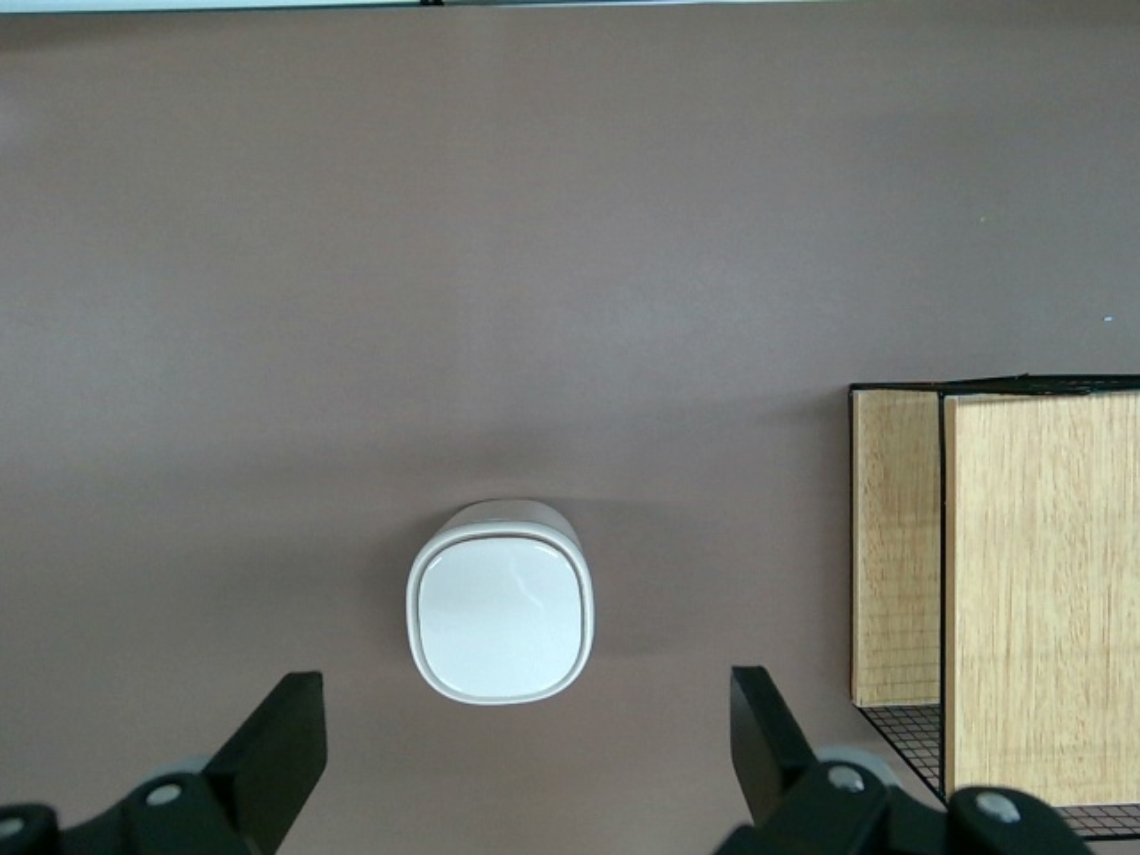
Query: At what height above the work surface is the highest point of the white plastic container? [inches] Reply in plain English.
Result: Measured up from the work surface, the highest point of the white plastic container is at 5.5 in.
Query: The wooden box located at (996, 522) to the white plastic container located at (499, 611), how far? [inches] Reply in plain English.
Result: A string stretched from the wooden box located at (996, 522) to the white plastic container located at (499, 611) would measure 13.6 in.
